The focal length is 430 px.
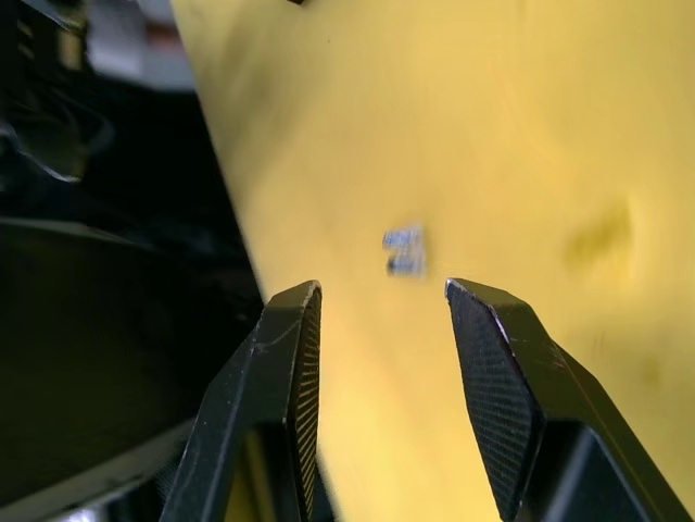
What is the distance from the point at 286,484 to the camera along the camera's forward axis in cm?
6.3

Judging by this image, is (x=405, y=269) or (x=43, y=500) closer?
(x=405, y=269)

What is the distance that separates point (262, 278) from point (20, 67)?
16.9 cm

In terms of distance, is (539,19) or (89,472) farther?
(89,472)

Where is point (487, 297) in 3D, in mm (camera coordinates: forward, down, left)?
(81, 8, -26)

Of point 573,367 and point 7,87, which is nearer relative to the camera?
point 573,367

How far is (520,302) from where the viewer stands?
7.7 centimetres

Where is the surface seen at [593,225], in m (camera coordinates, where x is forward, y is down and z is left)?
(0.113, -0.008, -0.065)

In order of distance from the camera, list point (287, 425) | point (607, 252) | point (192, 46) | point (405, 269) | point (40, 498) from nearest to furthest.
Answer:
point (287, 425)
point (607, 252)
point (405, 269)
point (40, 498)
point (192, 46)

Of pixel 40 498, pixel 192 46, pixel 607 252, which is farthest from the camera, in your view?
pixel 192 46

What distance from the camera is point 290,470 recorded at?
0.062m

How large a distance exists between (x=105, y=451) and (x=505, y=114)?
26.7 centimetres

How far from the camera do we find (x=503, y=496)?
0.229ft

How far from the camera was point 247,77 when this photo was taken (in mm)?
261

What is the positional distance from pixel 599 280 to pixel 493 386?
60mm

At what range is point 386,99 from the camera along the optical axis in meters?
0.170

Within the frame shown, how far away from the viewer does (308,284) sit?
94 millimetres

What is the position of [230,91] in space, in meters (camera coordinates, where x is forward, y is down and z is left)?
(0.280, -0.108, 0.078)

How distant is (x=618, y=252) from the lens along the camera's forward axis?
4.28 inches

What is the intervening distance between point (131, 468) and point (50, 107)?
8.35 inches

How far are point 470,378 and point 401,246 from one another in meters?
0.085

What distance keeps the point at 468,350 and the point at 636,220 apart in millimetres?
57

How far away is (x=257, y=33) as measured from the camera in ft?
0.808
